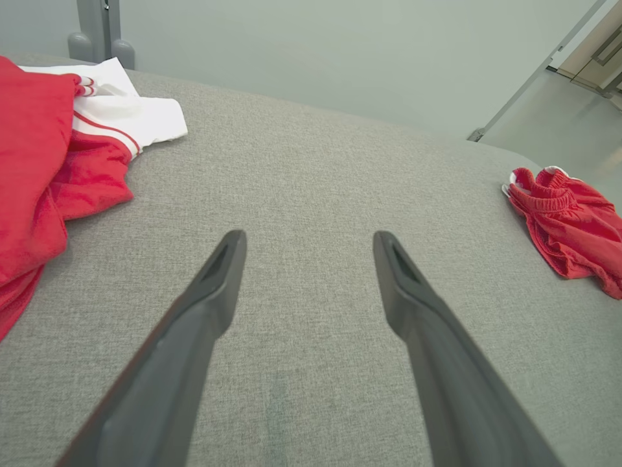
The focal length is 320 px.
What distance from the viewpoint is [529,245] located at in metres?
0.373

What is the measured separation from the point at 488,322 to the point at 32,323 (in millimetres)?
322

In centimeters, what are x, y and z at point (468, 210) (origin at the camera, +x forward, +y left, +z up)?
(36.6, -18.1, 2.7)

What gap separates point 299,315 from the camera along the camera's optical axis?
0.700 ft

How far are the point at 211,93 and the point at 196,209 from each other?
0.187 meters

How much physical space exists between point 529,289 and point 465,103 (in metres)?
0.662

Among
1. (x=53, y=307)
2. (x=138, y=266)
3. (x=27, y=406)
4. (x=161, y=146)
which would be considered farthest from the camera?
(x=161, y=146)

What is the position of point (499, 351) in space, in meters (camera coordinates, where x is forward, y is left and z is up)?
(0.265, -0.156, -0.097)

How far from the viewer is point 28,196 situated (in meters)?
0.152

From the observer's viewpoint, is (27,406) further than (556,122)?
No

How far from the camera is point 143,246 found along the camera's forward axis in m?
0.199

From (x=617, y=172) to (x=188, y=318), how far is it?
2.998 meters

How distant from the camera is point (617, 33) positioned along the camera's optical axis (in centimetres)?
268.4

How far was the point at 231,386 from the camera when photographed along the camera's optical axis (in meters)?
0.178

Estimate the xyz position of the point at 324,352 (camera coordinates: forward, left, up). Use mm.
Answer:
(207, -9, -77)

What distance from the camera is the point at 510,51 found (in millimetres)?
717

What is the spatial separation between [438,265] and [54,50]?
70.3 cm

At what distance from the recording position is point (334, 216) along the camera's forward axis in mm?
276

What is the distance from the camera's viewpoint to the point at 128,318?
17.4 cm

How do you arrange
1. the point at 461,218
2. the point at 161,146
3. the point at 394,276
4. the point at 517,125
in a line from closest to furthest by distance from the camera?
1. the point at 394,276
2. the point at 161,146
3. the point at 461,218
4. the point at 517,125

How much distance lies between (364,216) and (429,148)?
0.217 m

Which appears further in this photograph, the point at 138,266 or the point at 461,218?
the point at 461,218

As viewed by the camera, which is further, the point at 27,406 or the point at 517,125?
the point at 517,125
